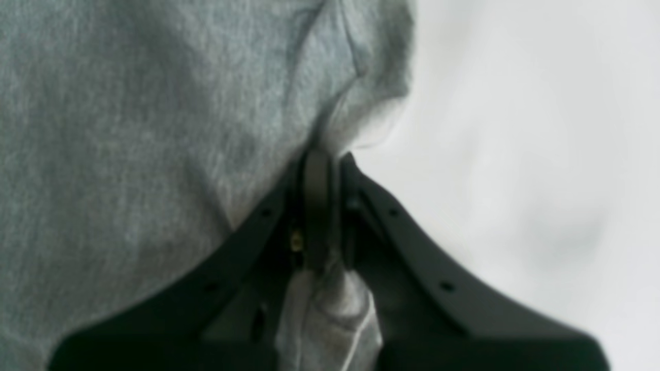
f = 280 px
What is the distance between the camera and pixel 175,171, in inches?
I'd estimate 4.4 in.
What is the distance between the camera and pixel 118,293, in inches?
I'd estimate 4.3 in.
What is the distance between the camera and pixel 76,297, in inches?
I'd estimate 4.2 in.
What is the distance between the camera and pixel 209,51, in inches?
I'd estimate 4.4 in.
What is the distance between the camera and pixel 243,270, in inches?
I'd estimate 2.5 in.
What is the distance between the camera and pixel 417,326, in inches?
I'd estimate 2.5 in.
